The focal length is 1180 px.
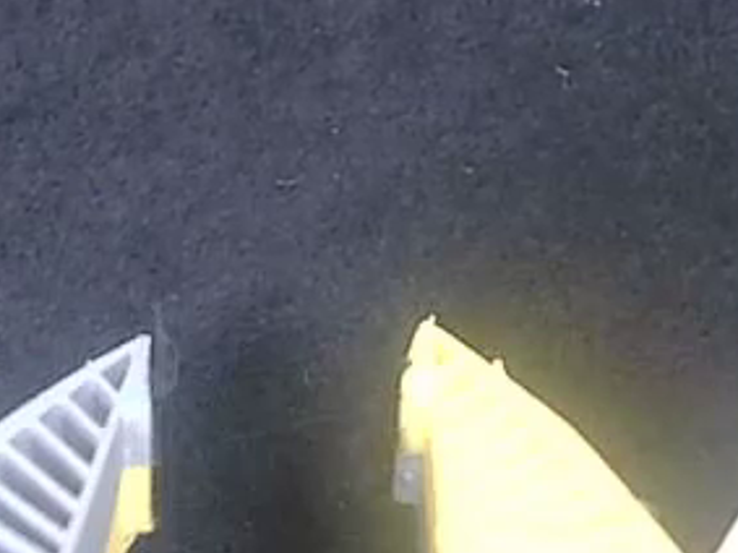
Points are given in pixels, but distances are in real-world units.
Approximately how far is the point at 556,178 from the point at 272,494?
0.06 metres

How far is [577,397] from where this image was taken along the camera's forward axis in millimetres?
161

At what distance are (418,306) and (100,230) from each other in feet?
0.14

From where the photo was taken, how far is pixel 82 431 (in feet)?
0.37

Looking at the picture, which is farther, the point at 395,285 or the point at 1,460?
the point at 395,285

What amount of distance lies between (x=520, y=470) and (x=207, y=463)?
0.05 metres

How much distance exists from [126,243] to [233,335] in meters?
0.02

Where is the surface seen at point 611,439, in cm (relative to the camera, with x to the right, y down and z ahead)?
(3.2, 2.2, 16.3)

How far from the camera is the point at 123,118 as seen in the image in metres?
0.14

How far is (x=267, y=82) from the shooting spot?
0.470ft

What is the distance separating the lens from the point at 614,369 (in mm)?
162

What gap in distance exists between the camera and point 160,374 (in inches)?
5.67

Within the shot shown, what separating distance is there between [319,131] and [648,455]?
6.3 cm

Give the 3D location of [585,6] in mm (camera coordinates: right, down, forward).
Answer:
(28, -35, 154)

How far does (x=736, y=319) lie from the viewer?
16.6cm

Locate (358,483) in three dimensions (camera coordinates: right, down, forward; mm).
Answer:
(-1, 26, 153)

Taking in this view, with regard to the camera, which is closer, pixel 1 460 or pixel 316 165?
pixel 1 460

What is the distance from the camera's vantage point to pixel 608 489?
0.11m

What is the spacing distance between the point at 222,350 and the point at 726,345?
0.227 feet

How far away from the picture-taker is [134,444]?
0.12 metres
